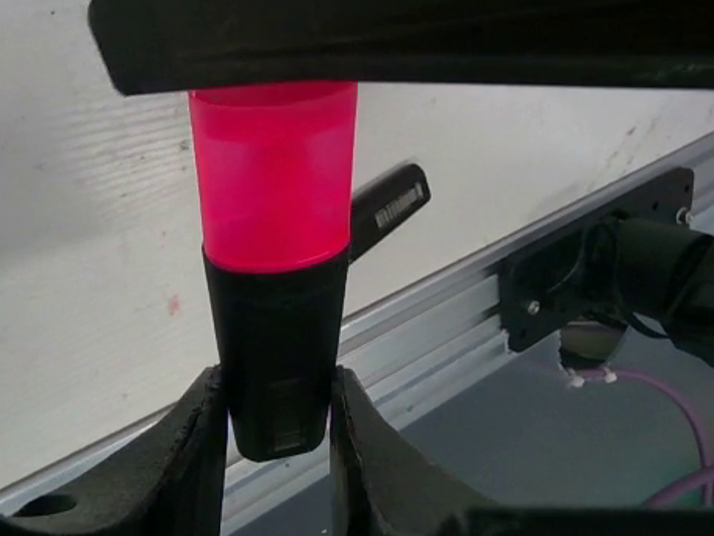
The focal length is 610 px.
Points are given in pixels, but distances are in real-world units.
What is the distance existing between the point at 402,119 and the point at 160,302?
0.151 metres

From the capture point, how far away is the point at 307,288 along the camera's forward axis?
11.1 centimetres

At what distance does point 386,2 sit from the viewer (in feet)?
0.232

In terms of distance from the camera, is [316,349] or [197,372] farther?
[197,372]

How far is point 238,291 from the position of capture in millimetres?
110

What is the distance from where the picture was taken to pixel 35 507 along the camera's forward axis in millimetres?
69

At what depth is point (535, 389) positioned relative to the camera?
1.482 ft

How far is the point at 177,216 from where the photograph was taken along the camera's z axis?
10.15 inches

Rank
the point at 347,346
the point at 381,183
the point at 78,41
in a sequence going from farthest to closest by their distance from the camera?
the point at 347,346, the point at 381,183, the point at 78,41

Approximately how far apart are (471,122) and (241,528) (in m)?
0.257

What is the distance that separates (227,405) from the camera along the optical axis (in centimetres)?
12.7

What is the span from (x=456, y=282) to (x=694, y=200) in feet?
0.821

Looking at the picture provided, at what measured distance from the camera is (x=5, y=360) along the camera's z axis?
23.3 centimetres

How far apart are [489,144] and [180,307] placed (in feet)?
0.649

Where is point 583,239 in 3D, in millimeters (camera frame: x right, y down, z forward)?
(146, -18, 403)

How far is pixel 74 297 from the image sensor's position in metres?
0.242

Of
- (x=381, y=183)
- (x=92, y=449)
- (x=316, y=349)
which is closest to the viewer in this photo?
(x=316, y=349)

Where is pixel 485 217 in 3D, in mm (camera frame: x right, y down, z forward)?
(76, -30, 372)

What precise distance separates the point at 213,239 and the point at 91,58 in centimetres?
15.4

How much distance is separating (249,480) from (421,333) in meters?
0.129

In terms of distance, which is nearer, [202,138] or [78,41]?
[202,138]

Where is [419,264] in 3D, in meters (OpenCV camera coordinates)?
(0.035, -0.002, 0.352)

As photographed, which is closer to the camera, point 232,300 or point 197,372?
point 232,300
